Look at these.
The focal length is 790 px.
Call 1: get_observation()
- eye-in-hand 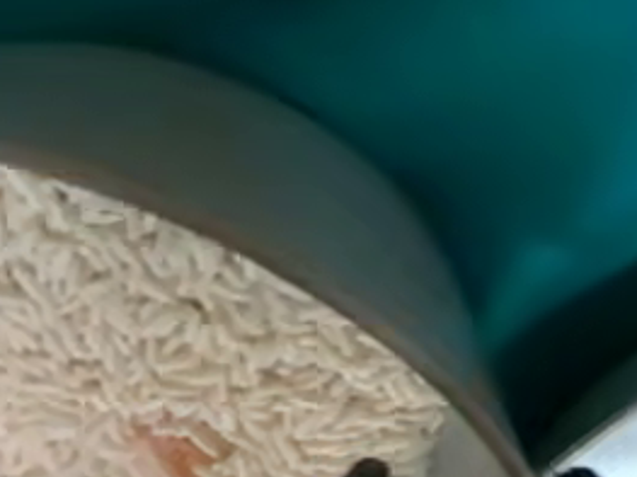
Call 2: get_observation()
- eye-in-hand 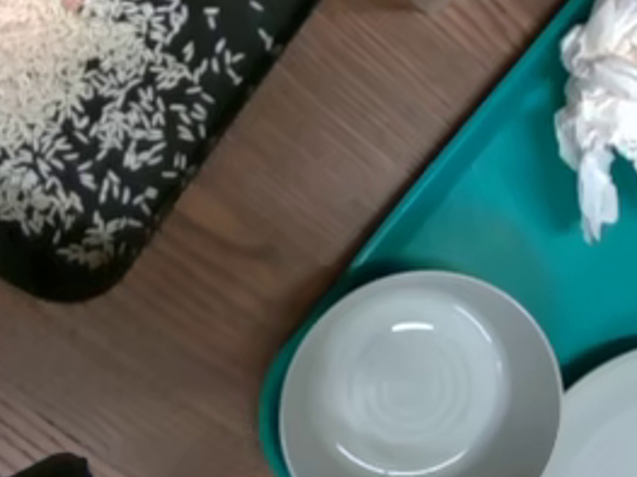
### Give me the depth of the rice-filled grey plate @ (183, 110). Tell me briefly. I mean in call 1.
Maybe 8.9 cm.

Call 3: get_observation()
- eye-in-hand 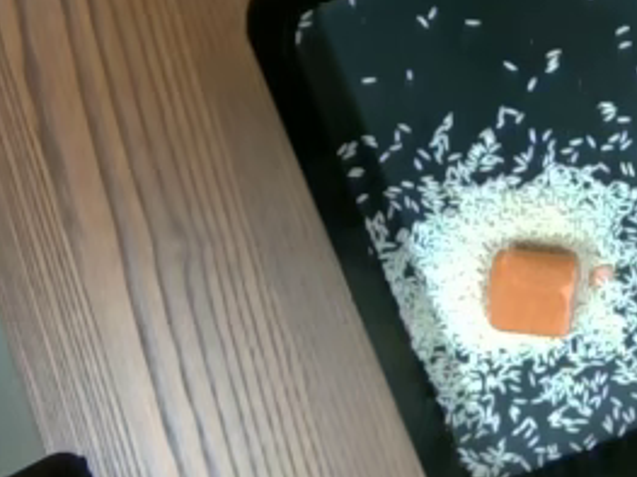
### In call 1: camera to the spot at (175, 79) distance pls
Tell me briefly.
9.8 cm or so.

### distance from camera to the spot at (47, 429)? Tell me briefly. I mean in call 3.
44.3 cm.

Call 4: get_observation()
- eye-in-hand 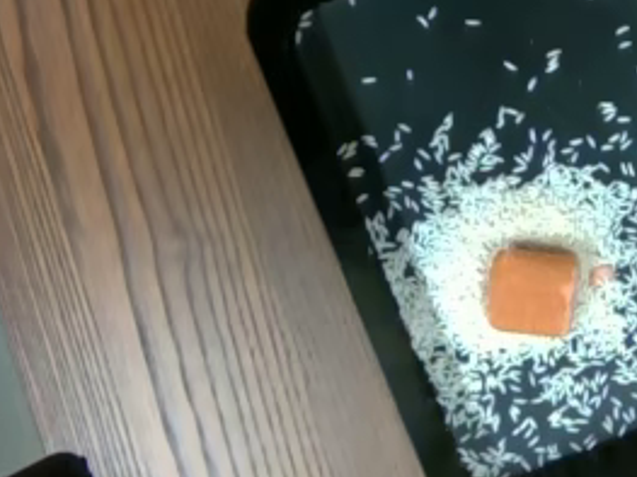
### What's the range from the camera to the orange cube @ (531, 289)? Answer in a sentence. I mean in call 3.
I'd say 34.4 cm.

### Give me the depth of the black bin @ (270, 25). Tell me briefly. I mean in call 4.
Close to 38.8 cm.

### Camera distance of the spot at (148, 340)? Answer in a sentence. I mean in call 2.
It's roughly 37.4 cm from the lens.

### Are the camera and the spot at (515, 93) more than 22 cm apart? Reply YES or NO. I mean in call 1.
NO

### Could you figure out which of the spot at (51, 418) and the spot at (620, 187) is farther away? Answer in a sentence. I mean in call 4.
The spot at (51, 418) is farther.

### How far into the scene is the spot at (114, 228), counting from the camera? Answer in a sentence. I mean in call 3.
It's roughly 42.6 cm from the lens.

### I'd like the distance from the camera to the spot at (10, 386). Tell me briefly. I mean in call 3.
Roughly 138.8 cm.

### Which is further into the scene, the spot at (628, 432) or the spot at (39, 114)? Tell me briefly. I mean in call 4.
Looks like the spot at (39, 114).

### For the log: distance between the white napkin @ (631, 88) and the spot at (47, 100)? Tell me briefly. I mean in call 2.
approx 25.1 cm

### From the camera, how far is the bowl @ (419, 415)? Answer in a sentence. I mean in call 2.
I'd estimate 37.5 cm.

